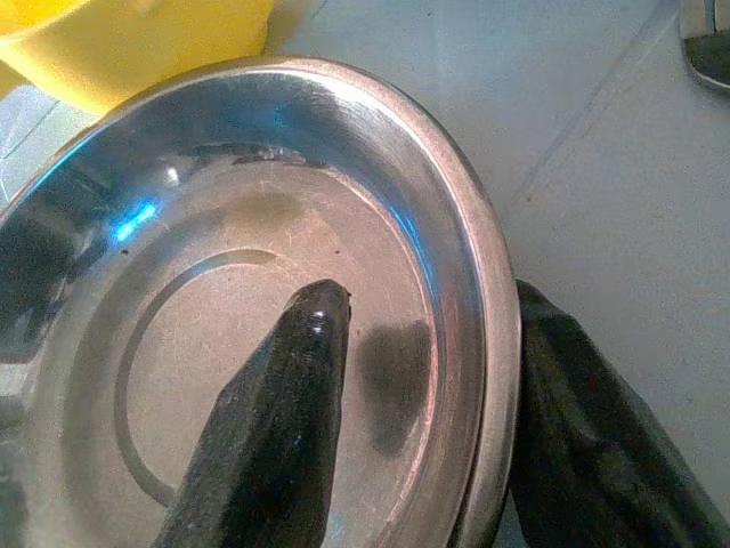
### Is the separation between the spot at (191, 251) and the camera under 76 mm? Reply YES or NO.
NO

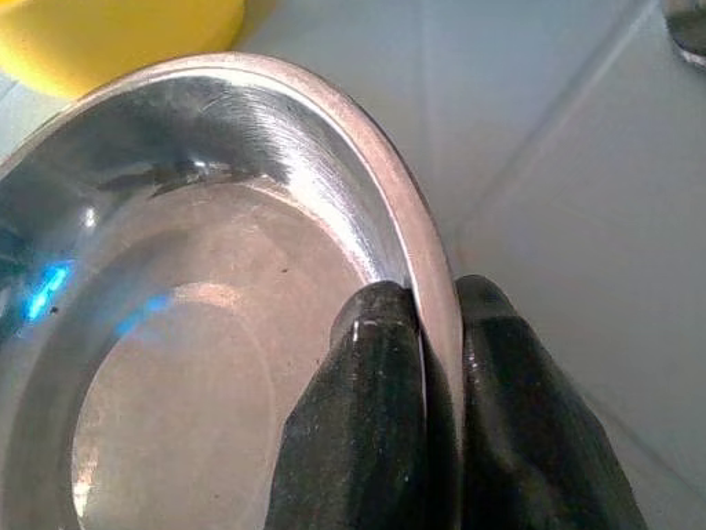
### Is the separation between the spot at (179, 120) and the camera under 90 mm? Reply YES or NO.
NO

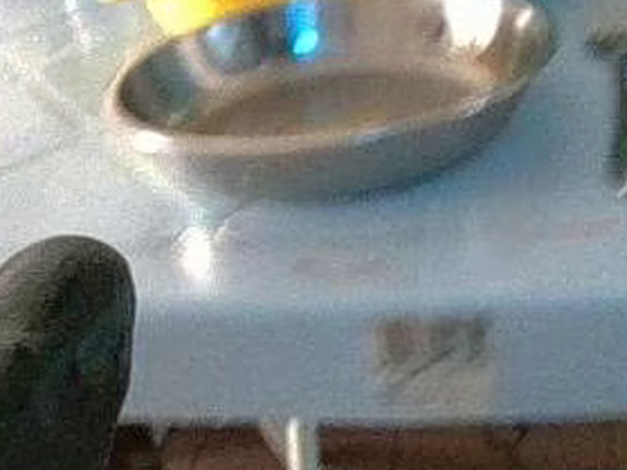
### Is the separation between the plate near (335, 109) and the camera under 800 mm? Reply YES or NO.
YES

